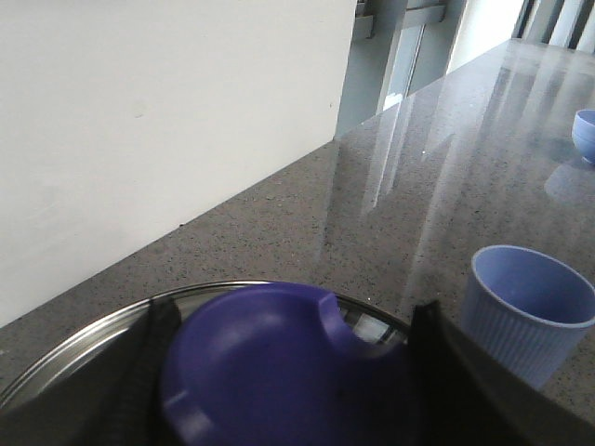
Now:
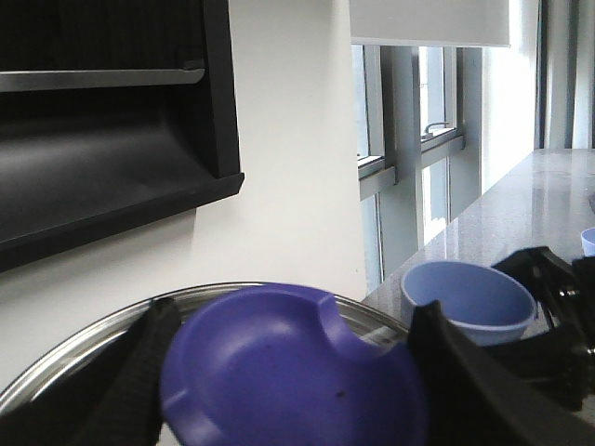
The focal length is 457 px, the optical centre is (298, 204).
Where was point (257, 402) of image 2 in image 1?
moved
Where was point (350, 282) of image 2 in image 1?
[320, 117]
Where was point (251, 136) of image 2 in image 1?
out of view
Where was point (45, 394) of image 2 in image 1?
on the gripper
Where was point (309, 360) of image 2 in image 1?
moved
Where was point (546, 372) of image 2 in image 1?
out of view
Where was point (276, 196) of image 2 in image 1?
out of view
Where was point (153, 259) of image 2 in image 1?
out of view
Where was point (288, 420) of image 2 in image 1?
moved
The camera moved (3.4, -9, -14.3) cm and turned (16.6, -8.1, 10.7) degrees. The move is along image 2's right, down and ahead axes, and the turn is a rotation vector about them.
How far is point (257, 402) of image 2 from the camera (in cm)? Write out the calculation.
Match in image 1: it moved, so can't triangulate
Estimated depth: about 9.2 cm
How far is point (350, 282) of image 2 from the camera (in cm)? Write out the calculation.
Match in image 1: (320, 117)
Lens distortion: small
Without the rotation = (320, 117) rotated by (-16.6, 8.1, -10.7) degrees = (381, 241)
Parallax in y = 241 - 282 = -41 px
Pixels from centre = 241 - 204 = 37 px
Depth = (focal length * move down - pixels from centre * move ahead) / parallax = (457 * (-9) - 37 * (-14.3)) / (-41) = (-4113 - (-529.1)) / (-41) = -3583.9 / (-41) = 87.4 cm
